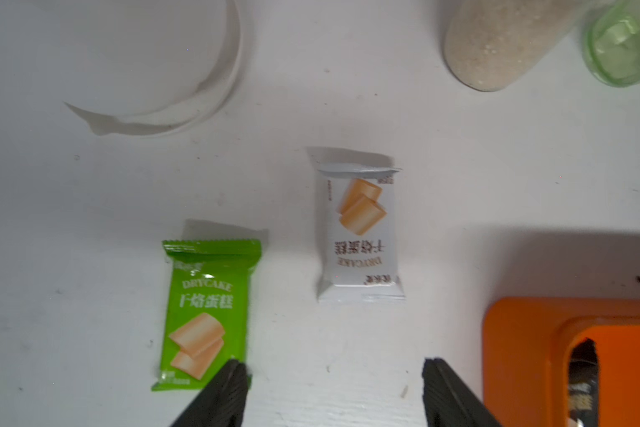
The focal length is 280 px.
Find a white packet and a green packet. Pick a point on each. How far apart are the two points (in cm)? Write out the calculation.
White packet: at (359, 229), depth ≈ 17.3 cm
Green packet: at (209, 308), depth ≈ 16.0 cm
Gap across the image ≈ 9.6 cm
Depth gap = 17.3 - 16.0 = 1.3 cm
Straight-line distance = sqrt(gap across the image^2 + depth gap^2) = sqrt(9.6^2 + 1.3^2) = 9.7 cm
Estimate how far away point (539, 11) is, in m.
0.143
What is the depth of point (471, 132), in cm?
20.1
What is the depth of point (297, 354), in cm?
17.5
